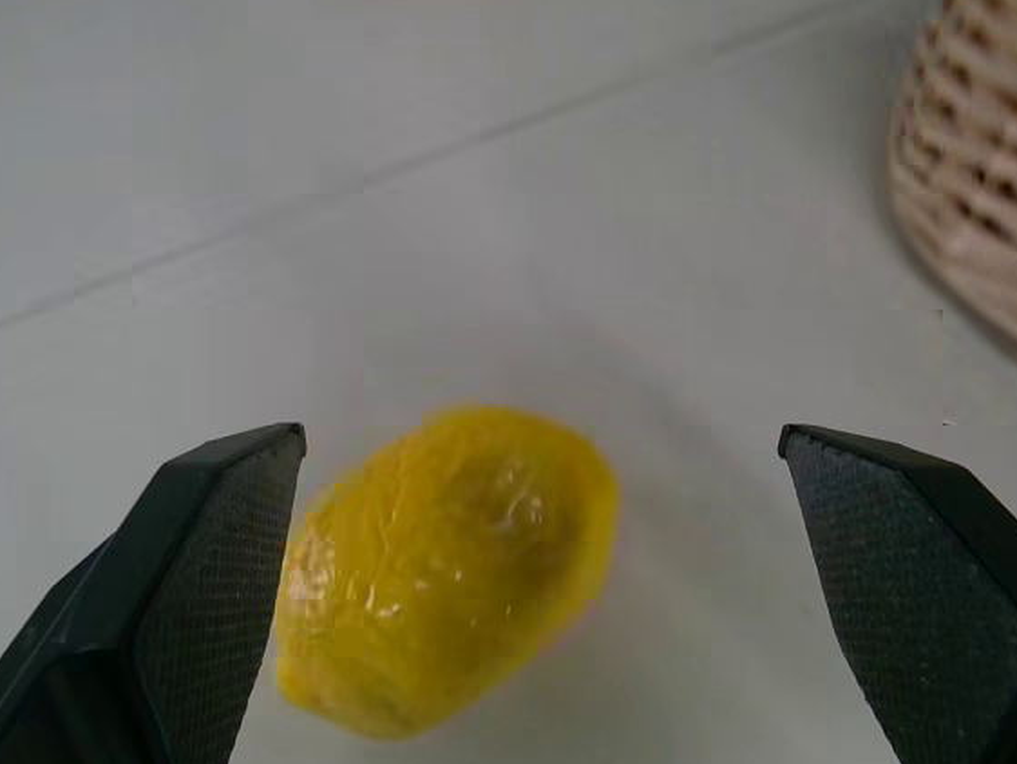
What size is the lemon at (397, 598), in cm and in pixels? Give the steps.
Actual size ≈ 7.5 cm
Endpoints: (279, 687), (596, 449)
Size in the image = √((596 − 279)² + (687 − 449)²) = 396 px
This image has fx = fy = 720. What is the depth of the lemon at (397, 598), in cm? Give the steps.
Depth = focal length × actual size ÷ size in the image = 720 × 7.5 ÷ 396 = 13.6 cm
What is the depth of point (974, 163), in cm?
17.0
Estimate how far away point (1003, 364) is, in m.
0.187
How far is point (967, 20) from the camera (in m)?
0.166
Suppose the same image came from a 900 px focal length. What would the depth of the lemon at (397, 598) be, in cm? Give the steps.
Depth = focal length × actual size ÷ size in the image = 900 × 7.5 ÷ 396 = 17.0 cm
